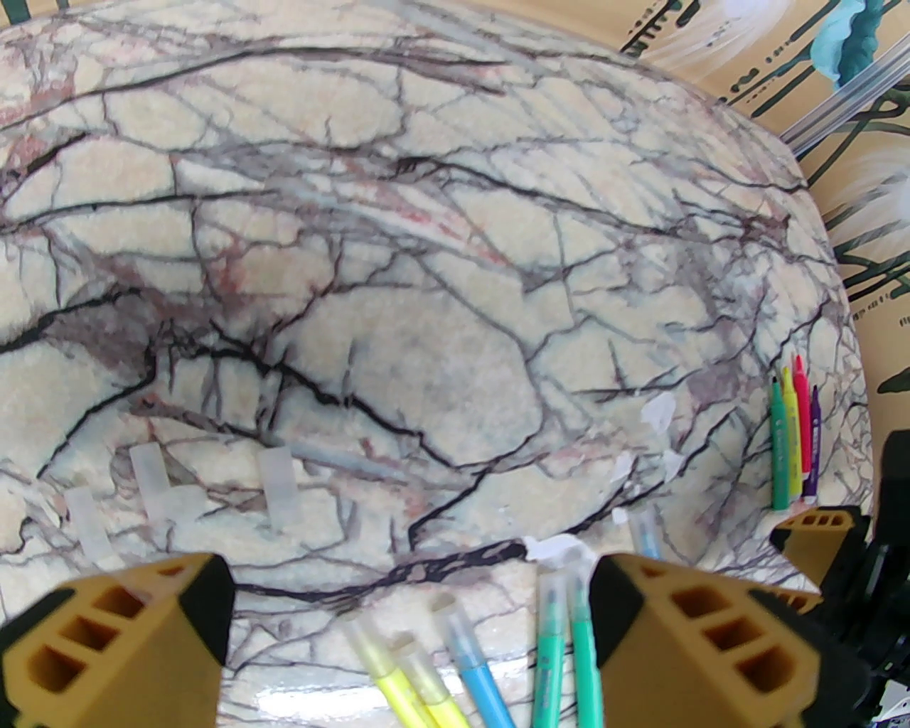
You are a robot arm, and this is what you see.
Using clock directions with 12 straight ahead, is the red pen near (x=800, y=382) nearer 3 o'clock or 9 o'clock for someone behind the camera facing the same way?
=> 3 o'clock.
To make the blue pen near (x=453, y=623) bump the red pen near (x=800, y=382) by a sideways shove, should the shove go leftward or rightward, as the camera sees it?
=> Rightward.
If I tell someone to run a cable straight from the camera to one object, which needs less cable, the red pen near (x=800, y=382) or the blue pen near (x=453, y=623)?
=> The blue pen.
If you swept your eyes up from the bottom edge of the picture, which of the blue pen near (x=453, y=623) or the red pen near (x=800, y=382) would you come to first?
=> The blue pen.
